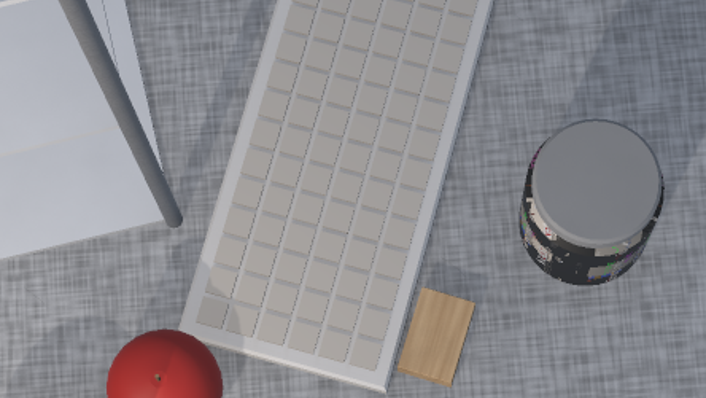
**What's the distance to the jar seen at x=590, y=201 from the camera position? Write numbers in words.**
one hundred twenty-five centimetres

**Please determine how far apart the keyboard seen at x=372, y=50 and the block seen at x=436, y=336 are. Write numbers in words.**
eighteen centimetres

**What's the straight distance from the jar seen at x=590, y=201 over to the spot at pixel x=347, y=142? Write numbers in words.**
eighteen centimetres

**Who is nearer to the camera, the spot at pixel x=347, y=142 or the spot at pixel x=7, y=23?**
the spot at pixel x=7, y=23

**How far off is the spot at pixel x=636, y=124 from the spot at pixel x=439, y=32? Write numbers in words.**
thirteen centimetres

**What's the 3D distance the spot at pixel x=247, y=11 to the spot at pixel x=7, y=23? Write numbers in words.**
twenty-six centimetres

